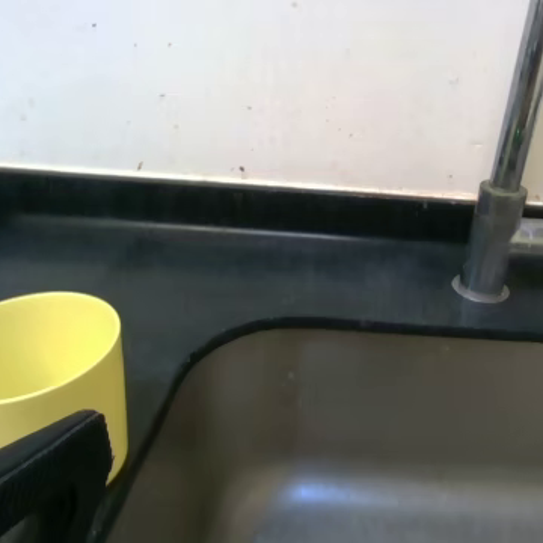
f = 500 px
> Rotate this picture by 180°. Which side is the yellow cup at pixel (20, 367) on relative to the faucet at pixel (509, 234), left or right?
right
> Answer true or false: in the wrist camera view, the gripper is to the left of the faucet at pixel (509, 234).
true
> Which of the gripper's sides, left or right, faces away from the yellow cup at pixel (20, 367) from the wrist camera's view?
right
